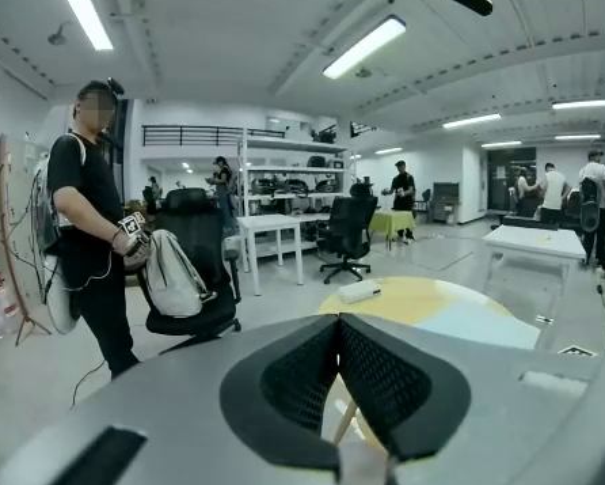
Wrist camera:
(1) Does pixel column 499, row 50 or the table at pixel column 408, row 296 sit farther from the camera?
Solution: Pixel column 499, row 50, by depth.
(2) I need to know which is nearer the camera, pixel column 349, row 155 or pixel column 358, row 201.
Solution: Pixel column 358, row 201, by the look of it.
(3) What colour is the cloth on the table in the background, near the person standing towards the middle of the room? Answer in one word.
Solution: Green
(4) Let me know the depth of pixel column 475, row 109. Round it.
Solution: 2.6 m or so.
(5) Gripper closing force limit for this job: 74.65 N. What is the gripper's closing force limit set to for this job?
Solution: The gripper's closing force limit is 74.65 N.
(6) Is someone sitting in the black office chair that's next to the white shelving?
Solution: No, that office chair is empty.
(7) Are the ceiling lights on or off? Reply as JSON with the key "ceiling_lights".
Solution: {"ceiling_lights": "on"}
